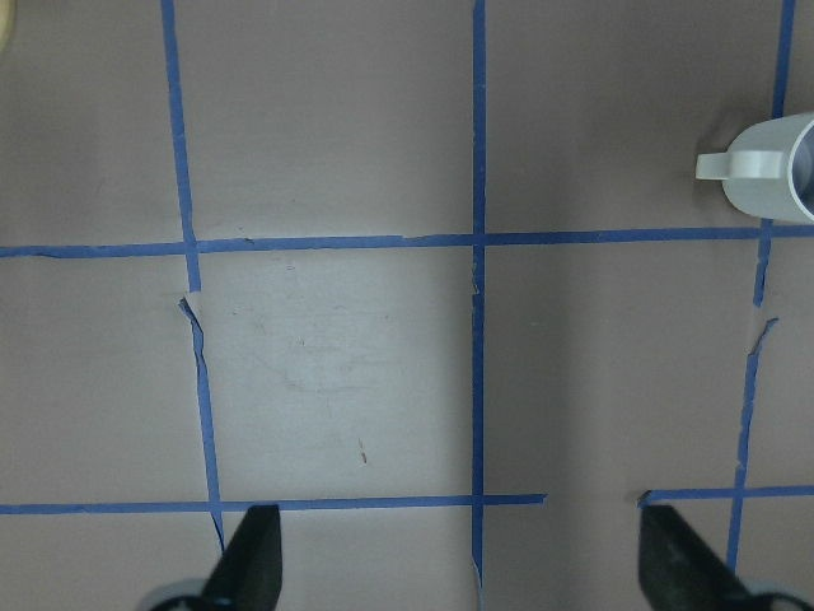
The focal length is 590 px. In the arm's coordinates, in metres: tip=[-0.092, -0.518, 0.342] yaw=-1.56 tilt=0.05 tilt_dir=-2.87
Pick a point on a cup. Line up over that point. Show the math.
Cup: at (765, 171)
Where the gripper would land: (422, 310)
Gap right in the picture: about 0.232 m
Gap up in the picture: about 0.105 m
Picture right, in the arm's axes = (cos(yaw), sin(yaw)) = (cos(-1.56), sin(-1.56)) = (0.011, -1.000)
Picture up, in the arm's axes = (-sin(yaw), cos(yaw)) = (1.000, 0.011)
Move = gap right * picture right + gap up * picture up = 0.232 * (0.011, -1.000) + 0.105 * (1.000, 0.011) = (0.108, -0.231) m
Goal = tip + move = (-0.092, -0.518) + (0.108, -0.231) = (0.016, -0.749) m
Length of the move = sqrt(0.108^2 + (-0.231)^2) = 0.255 m
Lined up to begin with (within 0.02 m)? 0.255 >= 0.02, so no
